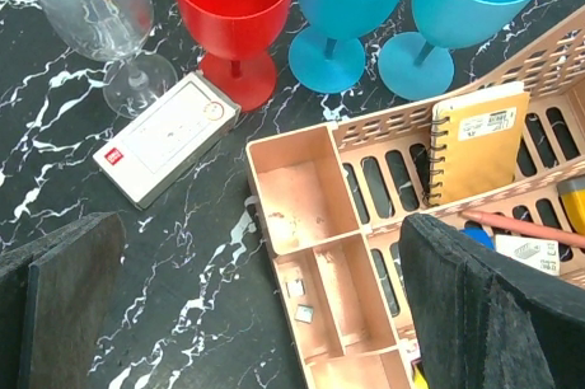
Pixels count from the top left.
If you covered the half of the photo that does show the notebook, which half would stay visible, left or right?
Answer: left
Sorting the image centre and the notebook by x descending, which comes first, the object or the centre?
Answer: the object
